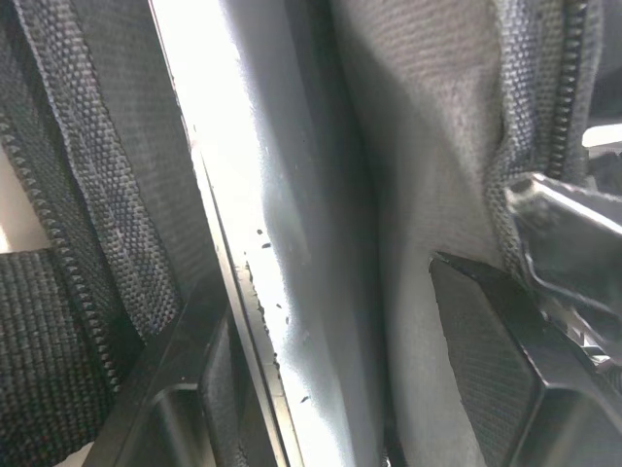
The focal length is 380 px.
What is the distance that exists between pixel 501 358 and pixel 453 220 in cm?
3.5

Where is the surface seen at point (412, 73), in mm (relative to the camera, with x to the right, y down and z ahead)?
(21, -33, 78)

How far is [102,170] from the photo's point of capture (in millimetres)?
70

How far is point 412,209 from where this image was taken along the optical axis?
0.109m

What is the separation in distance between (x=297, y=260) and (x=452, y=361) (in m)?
0.045

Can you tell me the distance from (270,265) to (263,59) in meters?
0.044

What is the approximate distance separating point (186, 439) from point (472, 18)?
84mm

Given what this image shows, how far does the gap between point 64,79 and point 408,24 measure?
0.208 ft

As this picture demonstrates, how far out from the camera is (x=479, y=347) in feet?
0.241

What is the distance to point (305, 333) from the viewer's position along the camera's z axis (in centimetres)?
8.5

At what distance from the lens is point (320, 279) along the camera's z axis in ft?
0.319

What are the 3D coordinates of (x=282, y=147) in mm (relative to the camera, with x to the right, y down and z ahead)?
(-6, -19, 84)

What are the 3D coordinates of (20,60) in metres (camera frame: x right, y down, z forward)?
(-0.047, -0.028, 0.061)

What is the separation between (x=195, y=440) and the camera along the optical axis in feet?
0.208

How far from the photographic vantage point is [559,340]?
0.063 m

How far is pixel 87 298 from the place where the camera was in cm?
7.2

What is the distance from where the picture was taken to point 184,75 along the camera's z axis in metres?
0.066

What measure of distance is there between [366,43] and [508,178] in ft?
0.155
